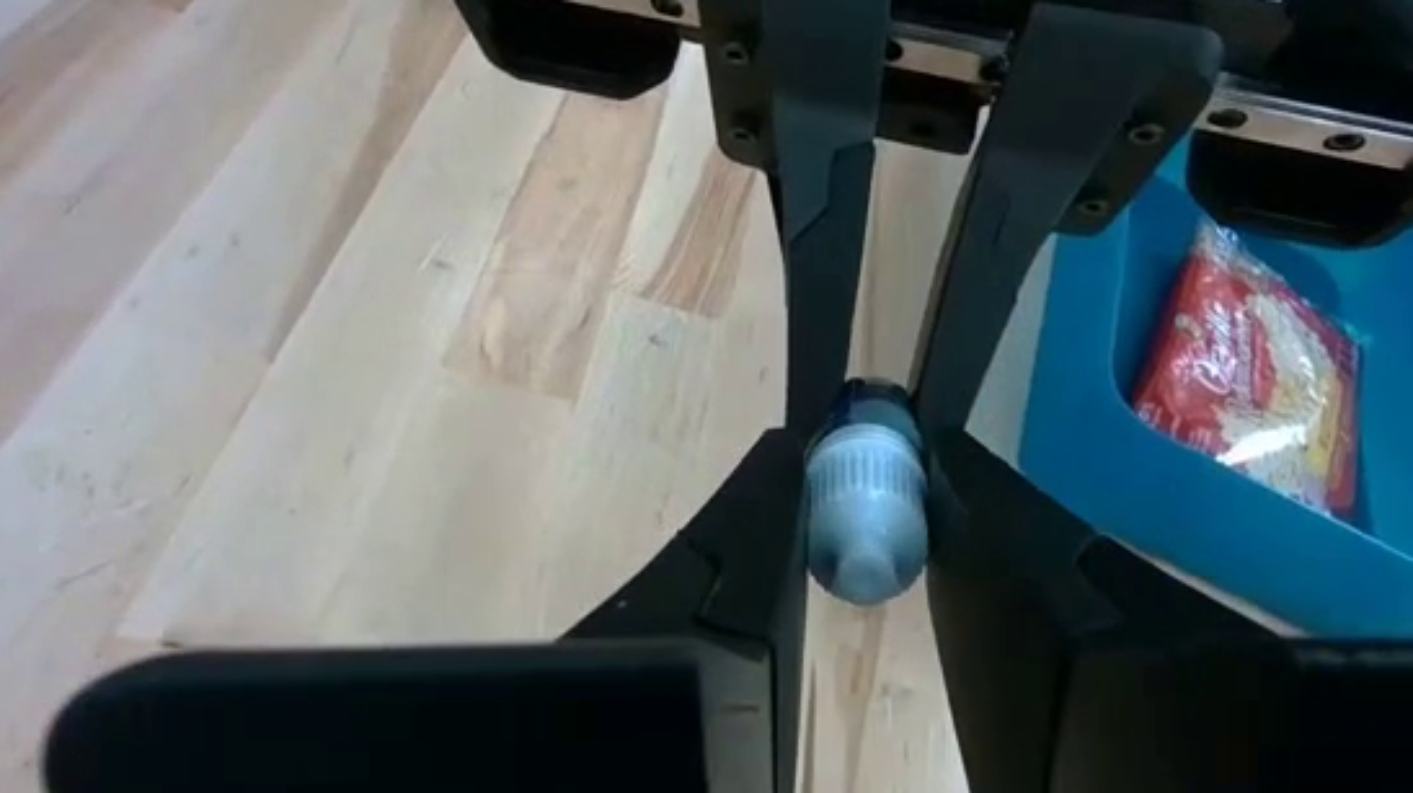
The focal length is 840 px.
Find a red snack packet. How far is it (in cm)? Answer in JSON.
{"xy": [1248, 386], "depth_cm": 35.3}
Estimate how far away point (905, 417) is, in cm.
11.1
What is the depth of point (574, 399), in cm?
27.2
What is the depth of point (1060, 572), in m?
0.07
